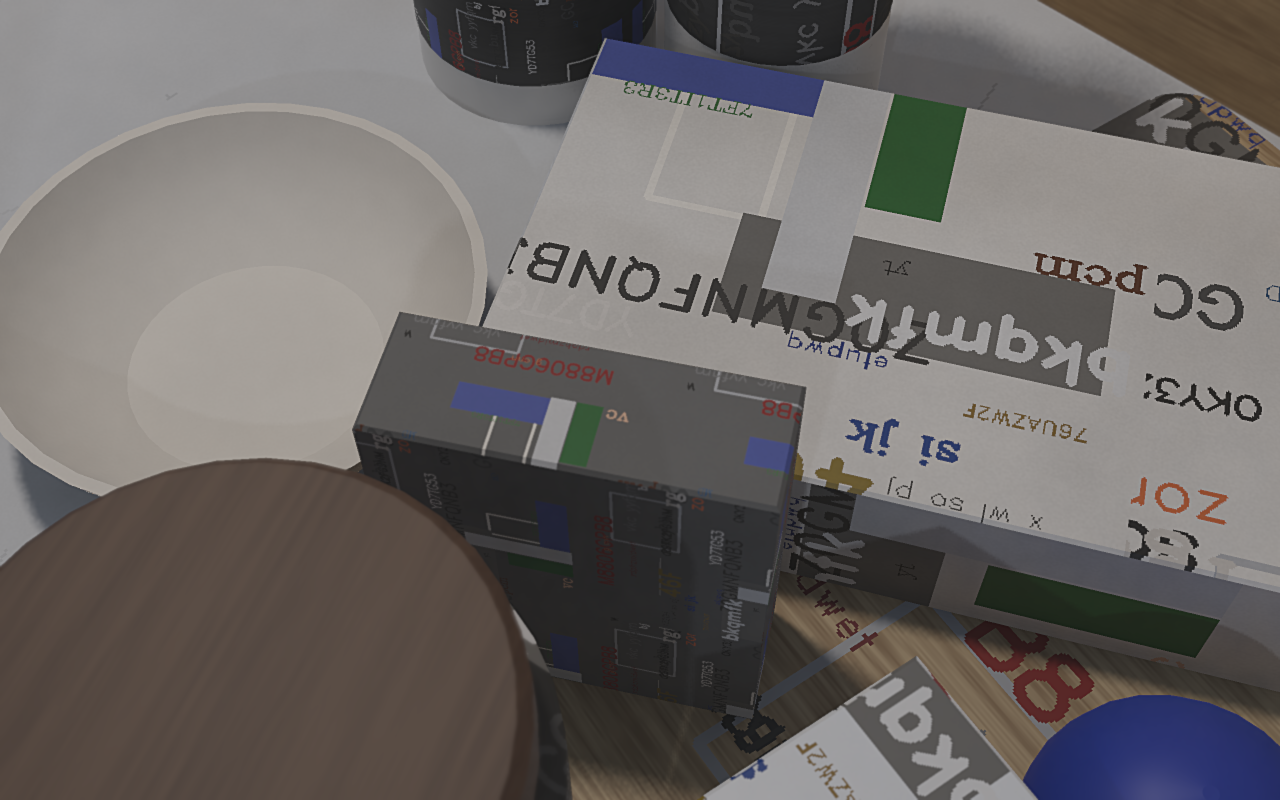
[request] The box at [600, 497] vs the bowl at [222, 290]: is the first one nearer the camera? Yes or no?
[reply] yes
[request] What's the camera depth reading for the surface at [381, 626], in inches? Roughly is fine. Leave out the unit.
[reply] 8
[request] Depth estimate for the surface at [183, 154], please. (in inches) Roughly is fine. Leave out the unit.
[reply] 16
[request] What is the depth value of the surface at [1224, 621], in inches? Roughly is fine. Leave out the unit.
[reply] 13
[request] Check whether the surface at [466, 761] lies at a greater depth than the surface at [741, 634]. Yes or no?
[reply] no
